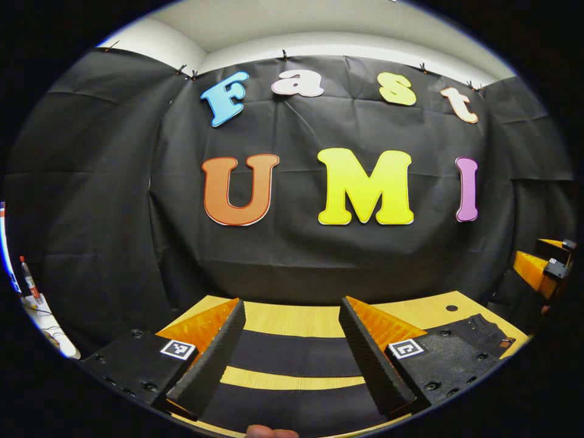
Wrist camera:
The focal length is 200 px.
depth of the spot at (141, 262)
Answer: 25.0 inches.
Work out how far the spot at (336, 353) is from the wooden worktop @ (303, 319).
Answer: 7.4 inches.
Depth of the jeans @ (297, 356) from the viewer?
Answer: 12.5 inches.
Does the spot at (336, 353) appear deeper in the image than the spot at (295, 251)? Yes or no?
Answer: No.
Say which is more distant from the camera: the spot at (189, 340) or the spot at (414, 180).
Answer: The spot at (414, 180).
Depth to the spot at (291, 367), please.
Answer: 11.0 inches.
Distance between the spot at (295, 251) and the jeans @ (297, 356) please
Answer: 14.8 inches.
